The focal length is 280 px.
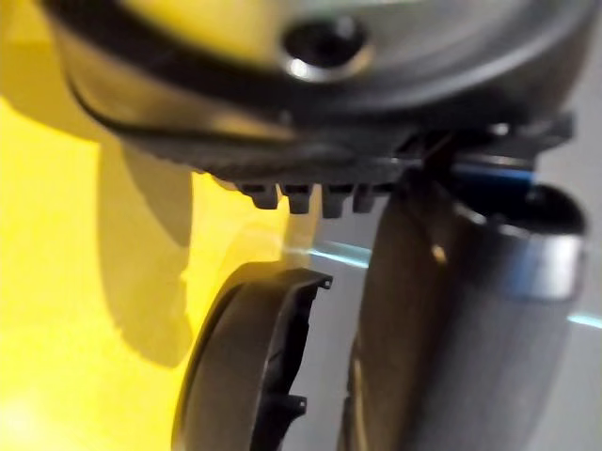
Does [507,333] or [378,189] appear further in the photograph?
[378,189]

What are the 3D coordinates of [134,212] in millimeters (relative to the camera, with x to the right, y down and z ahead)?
(-52, -8, 82)

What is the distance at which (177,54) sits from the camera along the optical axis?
4.3cm

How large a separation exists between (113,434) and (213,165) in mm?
104

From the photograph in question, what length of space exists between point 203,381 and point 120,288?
0.08 metres

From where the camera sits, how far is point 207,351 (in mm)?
141

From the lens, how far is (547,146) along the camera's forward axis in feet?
0.21

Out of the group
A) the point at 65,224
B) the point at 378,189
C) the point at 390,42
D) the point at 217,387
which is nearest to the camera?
the point at 390,42

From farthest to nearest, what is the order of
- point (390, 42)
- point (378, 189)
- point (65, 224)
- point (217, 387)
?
point (217, 387)
point (378, 189)
point (65, 224)
point (390, 42)

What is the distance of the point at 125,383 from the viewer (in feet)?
0.32

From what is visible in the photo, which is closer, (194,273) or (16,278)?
(16,278)

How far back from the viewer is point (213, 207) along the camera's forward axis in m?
0.12

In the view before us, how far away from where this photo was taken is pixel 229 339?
0.14 m

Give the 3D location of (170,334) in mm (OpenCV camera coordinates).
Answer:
(-57, 37, 112)

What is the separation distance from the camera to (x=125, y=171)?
7.6 centimetres

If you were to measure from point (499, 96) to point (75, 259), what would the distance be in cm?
9.8

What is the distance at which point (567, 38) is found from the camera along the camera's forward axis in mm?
44

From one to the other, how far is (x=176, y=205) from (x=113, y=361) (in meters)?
0.05

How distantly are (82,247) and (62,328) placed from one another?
2.1 centimetres

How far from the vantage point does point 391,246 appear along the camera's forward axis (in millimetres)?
65

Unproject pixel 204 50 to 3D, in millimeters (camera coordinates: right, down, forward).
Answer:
(-17, -30, 44)

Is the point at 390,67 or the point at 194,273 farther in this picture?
the point at 194,273

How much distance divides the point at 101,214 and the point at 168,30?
5.1 centimetres
